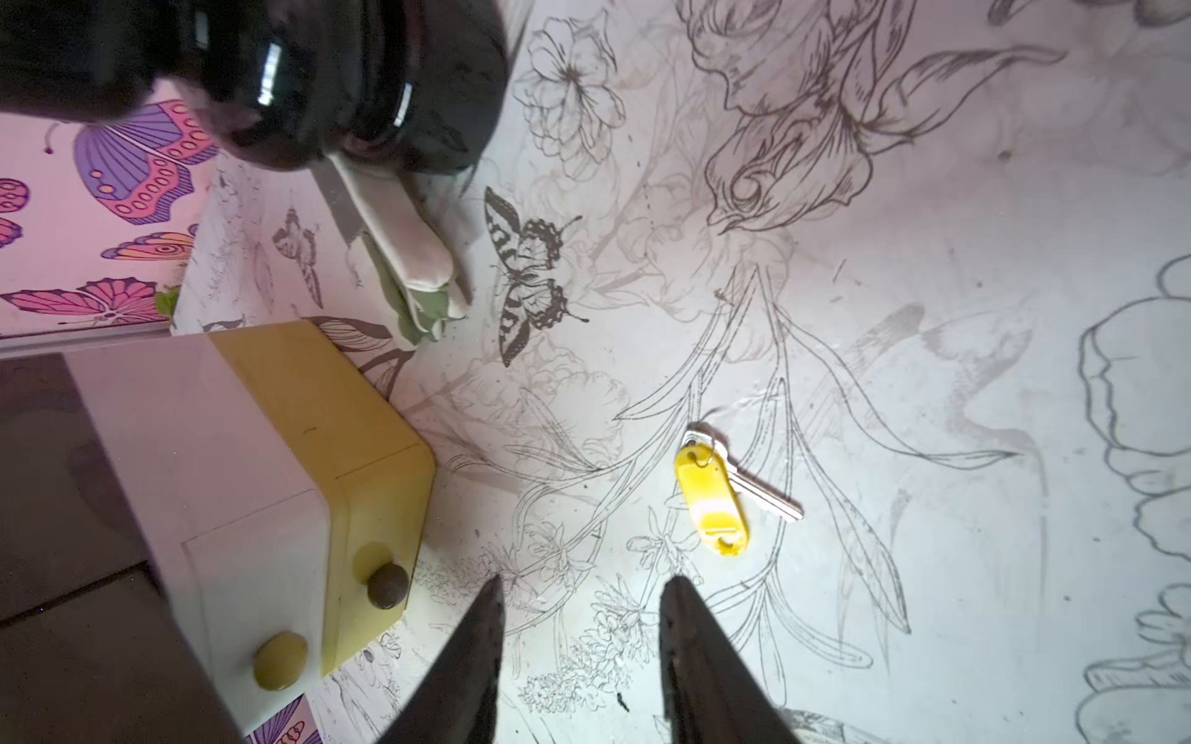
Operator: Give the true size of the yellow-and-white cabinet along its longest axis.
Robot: 257 millimetres
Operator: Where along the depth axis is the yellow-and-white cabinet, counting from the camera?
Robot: 262 millimetres
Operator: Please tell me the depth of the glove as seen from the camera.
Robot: 208 millimetres
